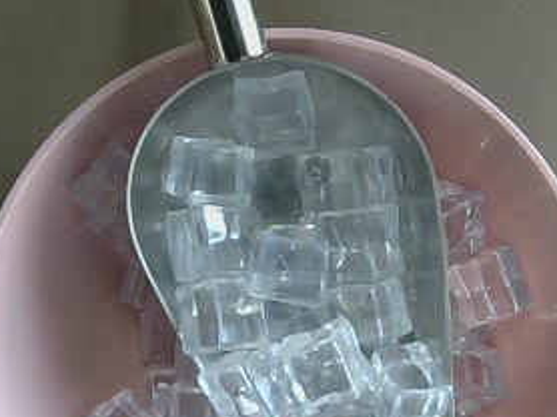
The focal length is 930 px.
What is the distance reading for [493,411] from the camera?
33.8 cm

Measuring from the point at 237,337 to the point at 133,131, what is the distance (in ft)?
0.263

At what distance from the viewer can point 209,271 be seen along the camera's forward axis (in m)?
0.302

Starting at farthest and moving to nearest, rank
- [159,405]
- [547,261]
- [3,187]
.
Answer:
[3,187]
[159,405]
[547,261]

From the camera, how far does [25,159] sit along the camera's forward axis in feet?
1.291

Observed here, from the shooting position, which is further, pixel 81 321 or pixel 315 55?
pixel 81 321

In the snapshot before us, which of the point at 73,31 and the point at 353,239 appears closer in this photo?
the point at 353,239

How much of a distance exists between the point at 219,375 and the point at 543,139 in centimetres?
18.1

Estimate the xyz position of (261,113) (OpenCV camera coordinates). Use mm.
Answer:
(-5, -30, 298)

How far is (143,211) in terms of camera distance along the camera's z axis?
29.8 cm

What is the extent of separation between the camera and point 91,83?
1.300 ft

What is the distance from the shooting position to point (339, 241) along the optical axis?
0.984 ft

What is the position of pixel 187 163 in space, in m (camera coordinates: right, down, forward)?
(-0.029, -0.014, 0.300)

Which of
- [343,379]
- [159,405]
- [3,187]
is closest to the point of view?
[343,379]

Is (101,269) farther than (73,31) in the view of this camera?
No

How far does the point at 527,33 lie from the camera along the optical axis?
1.299 ft

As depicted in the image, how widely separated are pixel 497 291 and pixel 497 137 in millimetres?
62

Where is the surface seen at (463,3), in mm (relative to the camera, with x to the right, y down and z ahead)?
(79, -87, 397)

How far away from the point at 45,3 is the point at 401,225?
0.643 feet

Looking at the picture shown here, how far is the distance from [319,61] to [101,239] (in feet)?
0.368

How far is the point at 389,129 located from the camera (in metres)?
0.290

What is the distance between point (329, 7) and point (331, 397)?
18.0cm

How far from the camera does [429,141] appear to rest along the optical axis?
1.088ft
